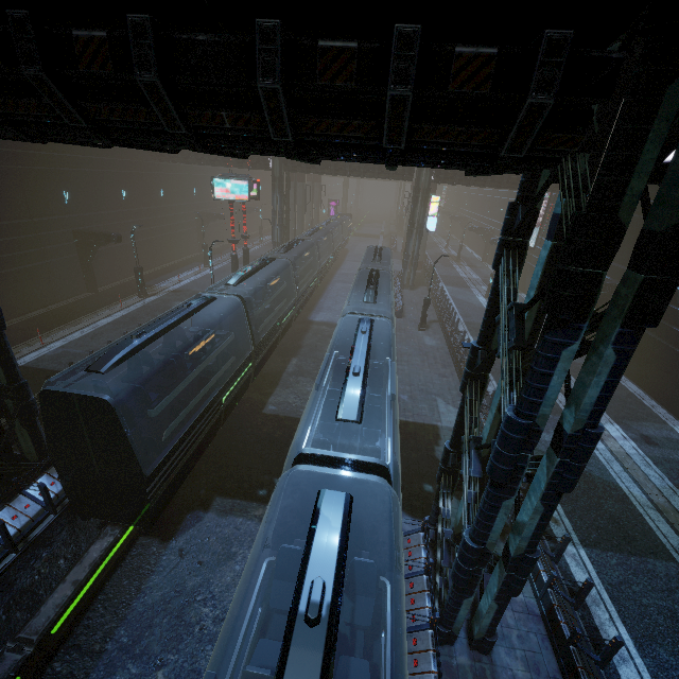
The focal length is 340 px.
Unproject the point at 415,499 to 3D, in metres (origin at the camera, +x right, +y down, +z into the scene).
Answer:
(2.64, 5.56, 11.81)

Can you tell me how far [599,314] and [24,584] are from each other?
48.5 ft

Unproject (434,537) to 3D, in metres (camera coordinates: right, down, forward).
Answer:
(2.80, 5.84, 10.02)

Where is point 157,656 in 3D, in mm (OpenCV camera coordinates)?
(-4493, 7820, 8383)

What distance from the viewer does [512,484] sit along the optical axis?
5793 mm

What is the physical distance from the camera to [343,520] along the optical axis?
204 inches

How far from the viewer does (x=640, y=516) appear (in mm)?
11844

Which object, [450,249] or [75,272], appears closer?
[75,272]

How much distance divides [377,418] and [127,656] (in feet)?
27.7

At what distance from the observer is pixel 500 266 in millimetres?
6770

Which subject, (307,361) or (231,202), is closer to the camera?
(307,361)

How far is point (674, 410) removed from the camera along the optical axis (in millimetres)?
17688

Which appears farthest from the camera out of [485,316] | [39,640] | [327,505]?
[39,640]

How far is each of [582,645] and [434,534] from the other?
383cm

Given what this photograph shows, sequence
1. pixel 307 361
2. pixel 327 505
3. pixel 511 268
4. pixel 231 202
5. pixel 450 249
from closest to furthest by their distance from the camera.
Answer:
pixel 327 505
pixel 511 268
pixel 307 361
pixel 231 202
pixel 450 249

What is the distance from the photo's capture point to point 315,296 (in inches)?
1355

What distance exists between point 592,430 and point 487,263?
50620 mm

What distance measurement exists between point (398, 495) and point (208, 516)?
667 centimetres

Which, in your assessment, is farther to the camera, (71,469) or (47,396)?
(71,469)

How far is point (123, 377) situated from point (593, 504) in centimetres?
1681

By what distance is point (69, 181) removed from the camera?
2523cm

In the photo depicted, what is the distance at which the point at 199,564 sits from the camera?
34.1 feet

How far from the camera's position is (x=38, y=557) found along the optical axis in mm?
9609
